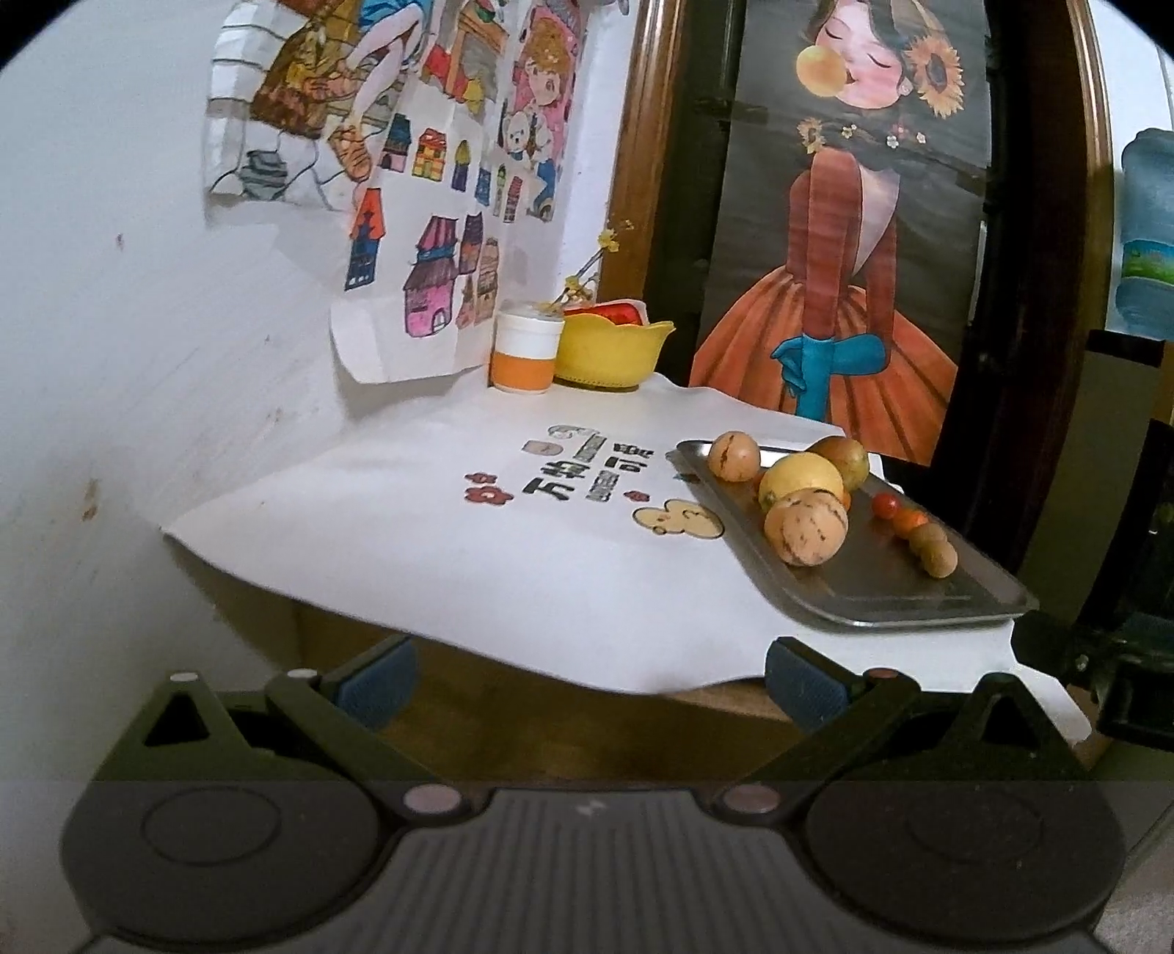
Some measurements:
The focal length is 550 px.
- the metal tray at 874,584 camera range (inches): 12.1
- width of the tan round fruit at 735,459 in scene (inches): 1.8
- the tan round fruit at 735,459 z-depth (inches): 17.4
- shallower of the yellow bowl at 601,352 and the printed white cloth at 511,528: printed white cloth
